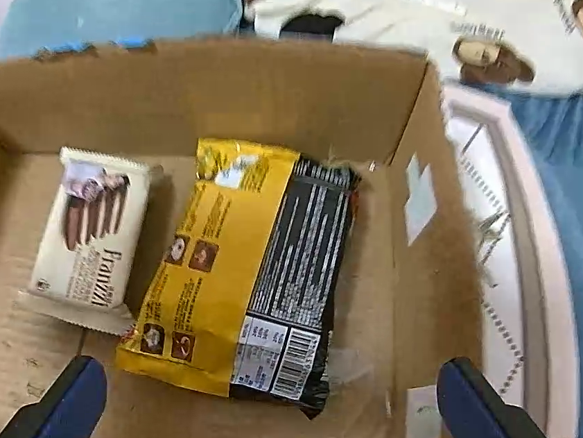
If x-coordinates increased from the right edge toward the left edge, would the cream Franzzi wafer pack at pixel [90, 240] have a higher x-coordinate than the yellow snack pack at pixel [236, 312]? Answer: yes
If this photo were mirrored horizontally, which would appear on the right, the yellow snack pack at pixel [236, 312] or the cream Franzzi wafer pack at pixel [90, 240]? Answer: the cream Franzzi wafer pack
